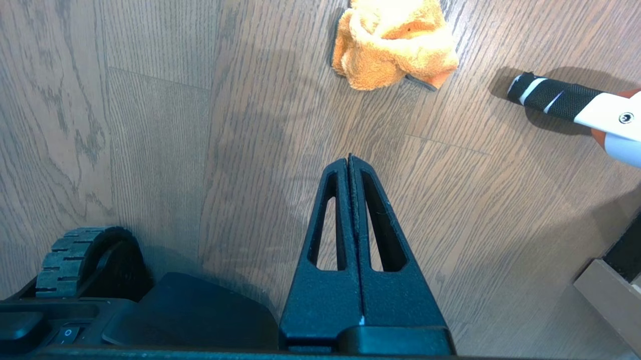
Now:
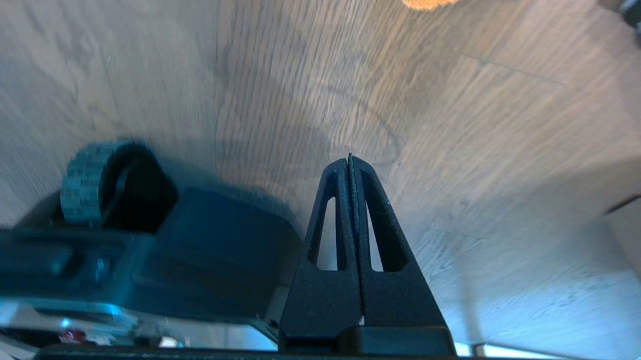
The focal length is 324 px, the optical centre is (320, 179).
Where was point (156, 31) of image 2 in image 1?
[162, 125]
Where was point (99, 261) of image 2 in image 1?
[67, 331]
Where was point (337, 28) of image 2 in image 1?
[307, 118]
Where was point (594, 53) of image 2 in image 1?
[504, 129]
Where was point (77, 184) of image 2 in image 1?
[59, 262]
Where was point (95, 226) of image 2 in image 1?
[69, 298]
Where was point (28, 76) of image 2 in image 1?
[39, 168]
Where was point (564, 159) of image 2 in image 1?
[515, 224]
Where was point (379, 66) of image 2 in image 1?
[342, 146]
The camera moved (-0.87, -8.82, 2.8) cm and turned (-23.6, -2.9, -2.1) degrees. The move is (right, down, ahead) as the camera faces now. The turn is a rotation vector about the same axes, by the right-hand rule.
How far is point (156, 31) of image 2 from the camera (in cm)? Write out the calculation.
In image 1: (162, 125)
Lens distortion: small
Without the rotation = (162, 125) rotated by (23.6, 2.9, 2.1) degrees = (161, -35)
Disparity in y = -35 − 31 = -66 px
Pixels from centre = -35 − 179 = -214 px
Depth = (focal length × move down − pixels from centre × move ahead) / disparity = (324 × (-8.82) − (-214) × 2.8) / (-66) = (-2857.68 − (-599.2)) / (-66) = -2258.48 / (-66) = 34.2 cm
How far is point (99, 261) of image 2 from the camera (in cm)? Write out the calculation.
In image 1: (67, 331)
Lens distortion: small
Without the rotation = (67, 331) rotated by (23.6, 2.9, 2.1) degrees = (110, 177)
Disparity in y = 177 − 261 = -84 px
Pixels from centre = 177 − 179 = -2 px
Depth = (focal length × move down − pixels from centre × move ahead) / disparity = (324 × (-8.82) − (-2) × 2.8) / (-84) = (-2857.68 − (-5.6)) / (-84) = -2852.08 / (-84) = 34.0 cm
